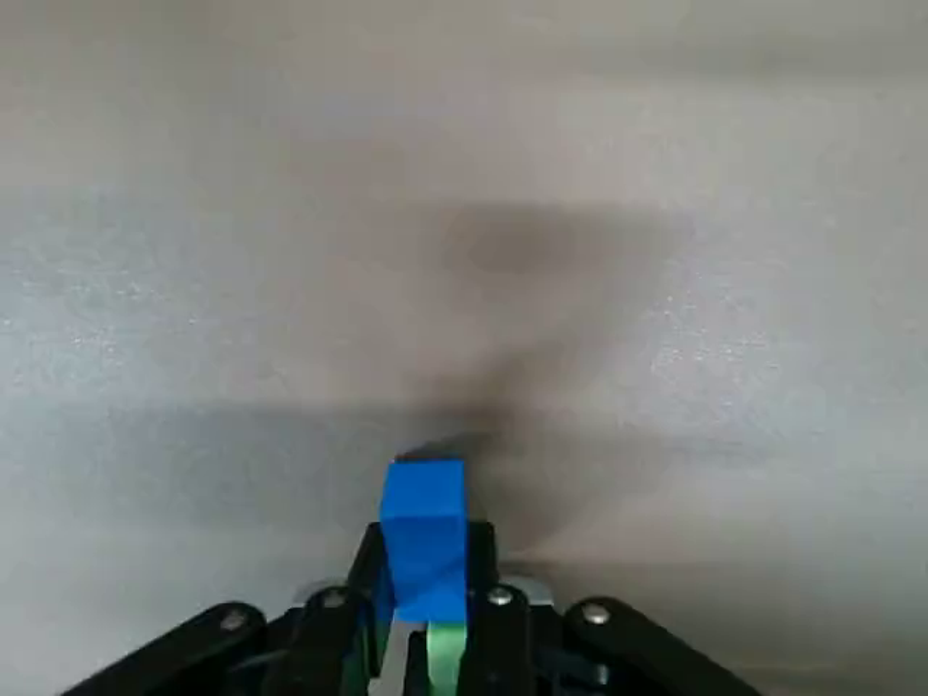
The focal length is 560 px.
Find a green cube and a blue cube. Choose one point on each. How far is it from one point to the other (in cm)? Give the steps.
Green cube: at (442, 653), depth ≈ 13.8 cm
Blue cube: at (425, 529), depth ≈ 12.3 cm
Gap in the image plane ≈ 3.6 cm
Depth gap = 13.8 - 12.3 = 1.5 cm
Distance = sqrt(gap in the image plane^2 + depth gap^2) = sqrt(3.6^2 + 1.5^2) = 3.9 cm
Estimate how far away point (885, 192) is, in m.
0.11
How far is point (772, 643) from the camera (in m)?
0.17
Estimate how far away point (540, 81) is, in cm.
10.4
